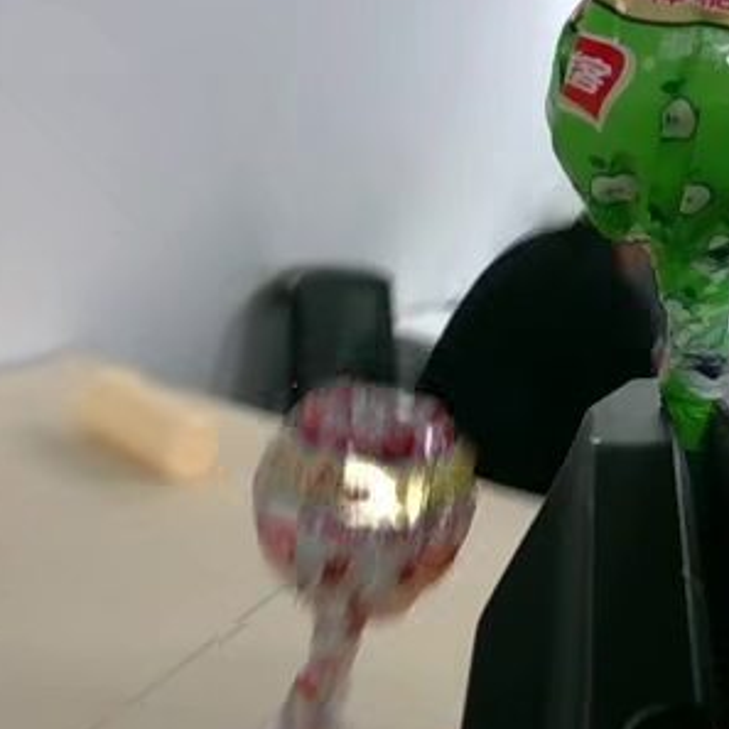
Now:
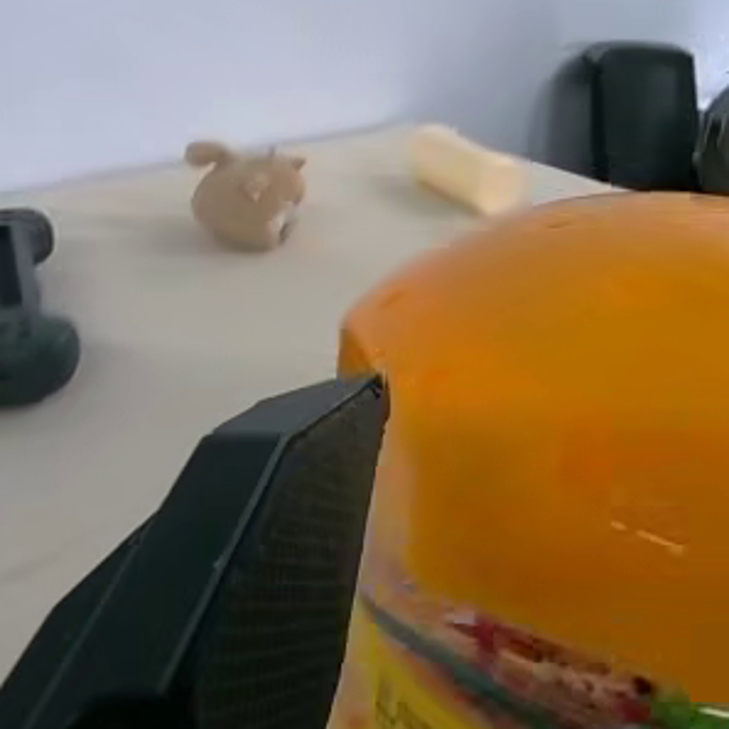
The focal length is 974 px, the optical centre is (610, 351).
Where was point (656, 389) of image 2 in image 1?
out of view
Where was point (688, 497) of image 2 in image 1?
out of view
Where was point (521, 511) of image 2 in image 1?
out of view
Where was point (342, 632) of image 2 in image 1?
on the gripper
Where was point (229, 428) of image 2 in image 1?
on the gripper
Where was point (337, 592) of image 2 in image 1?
on the gripper
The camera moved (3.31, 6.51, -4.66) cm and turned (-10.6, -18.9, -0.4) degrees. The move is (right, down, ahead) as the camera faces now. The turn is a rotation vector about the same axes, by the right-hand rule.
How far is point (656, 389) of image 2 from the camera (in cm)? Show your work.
In image 1: out of view, so can't triangulate
Depth ≈ 12.1 cm
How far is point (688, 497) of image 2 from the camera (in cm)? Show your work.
In image 1: out of view, so can't triangulate
Depth ≈ 11.4 cm
